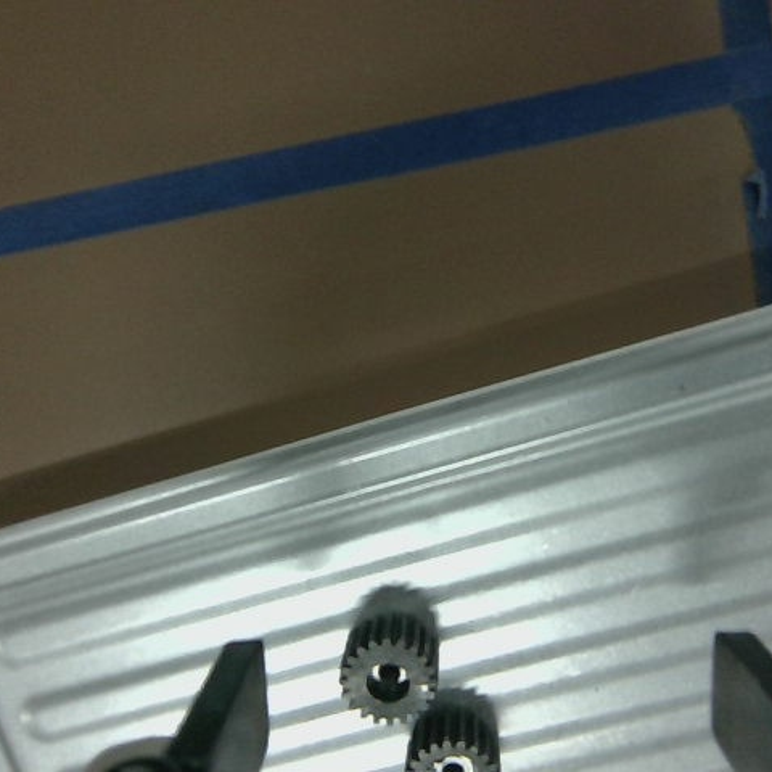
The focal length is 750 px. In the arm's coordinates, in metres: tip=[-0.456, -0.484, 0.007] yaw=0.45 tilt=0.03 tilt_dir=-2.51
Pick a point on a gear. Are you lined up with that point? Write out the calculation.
Gear: at (452, 735)
Going straight down, the gripper lands at: (482, 632)
Error right in the picture ≈ -0.006 m
Error up in the picture ≈ -0.020 m
Picture right, in the arm's axes = (cos(yaw), sin(yaw)) = (cos(0.45), sin(0.45)) = (0.900, 0.435)
Picture up, in the arm's axes = (-sin(yaw), cos(yaw)) = (-0.435, 0.900)
Move = error right × picture right + error up × picture up = -0.006 × (0.900, 0.435) + (-0.020) × (-0.435, 0.900) = (0.003, -0.021) m
Target = tip + move = (-0.456, -0.484) + (0.003, -0.021) = (-0.453, -0.505) m
Length of the move = √(0.003² + (-0.021)²) = 0.021 m
Lined up (within 0.02 m)? 0.021 ≥ 0.02, so no
